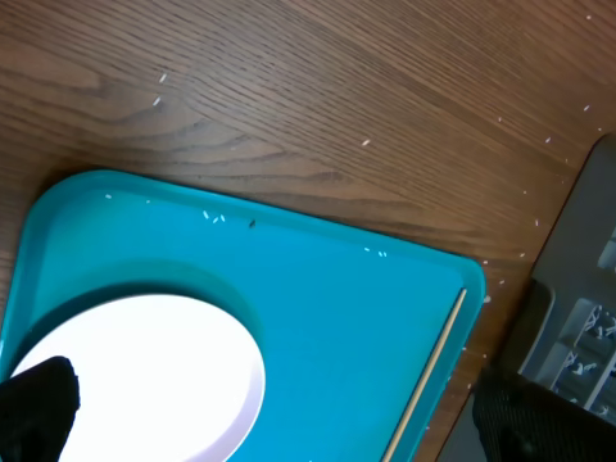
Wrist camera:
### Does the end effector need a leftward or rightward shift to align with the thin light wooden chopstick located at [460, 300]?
Right

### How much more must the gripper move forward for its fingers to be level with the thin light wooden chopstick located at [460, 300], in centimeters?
27.9 centimeters

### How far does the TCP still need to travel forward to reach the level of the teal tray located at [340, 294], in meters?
0.234 meters

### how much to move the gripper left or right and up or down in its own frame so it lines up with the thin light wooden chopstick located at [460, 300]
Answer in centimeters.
Right by 18.6 centimeters; down by 17.7 centimeters

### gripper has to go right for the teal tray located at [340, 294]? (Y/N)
Y

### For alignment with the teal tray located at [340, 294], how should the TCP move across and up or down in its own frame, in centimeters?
Right by 5.5 centimeters; down by 13.8 centimeters

